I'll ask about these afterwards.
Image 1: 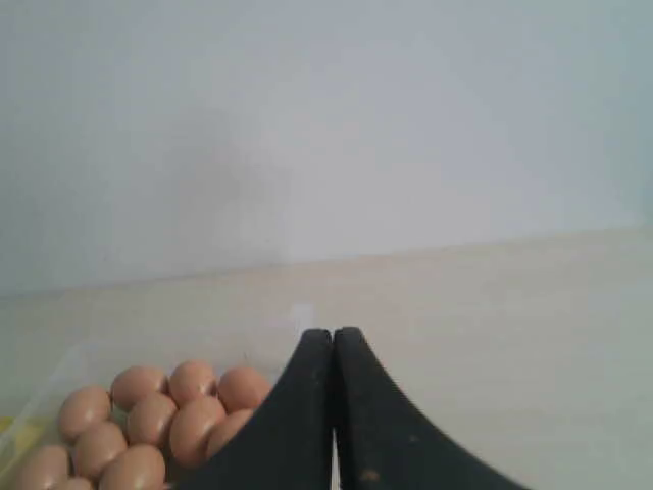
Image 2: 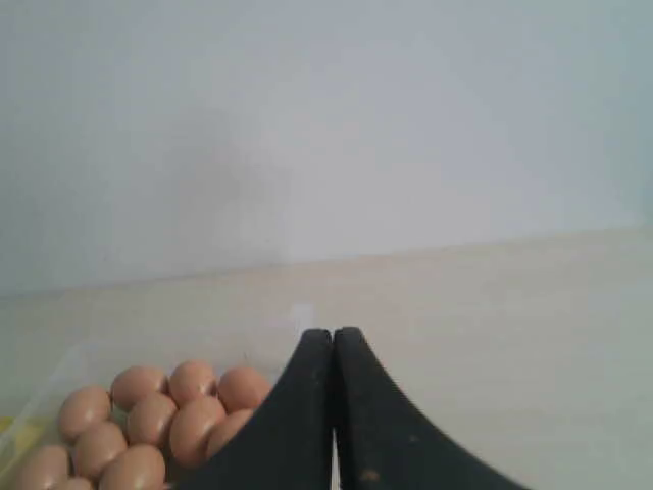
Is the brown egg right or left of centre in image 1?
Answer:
left
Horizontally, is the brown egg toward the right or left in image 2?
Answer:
left
